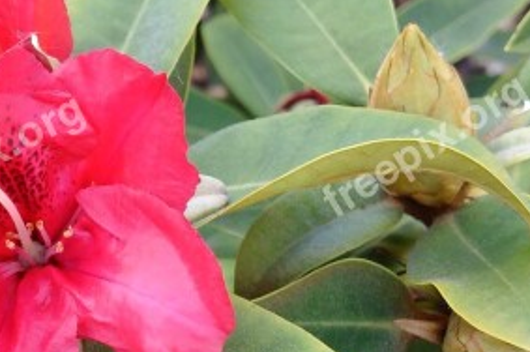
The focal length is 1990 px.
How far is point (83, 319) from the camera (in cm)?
39.7
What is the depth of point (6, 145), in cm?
39.7
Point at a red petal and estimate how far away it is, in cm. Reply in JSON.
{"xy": [147, 287], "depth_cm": 38.8}
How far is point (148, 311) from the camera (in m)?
0.387
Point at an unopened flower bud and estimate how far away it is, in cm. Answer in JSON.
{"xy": [429, 100], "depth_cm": 43.5}
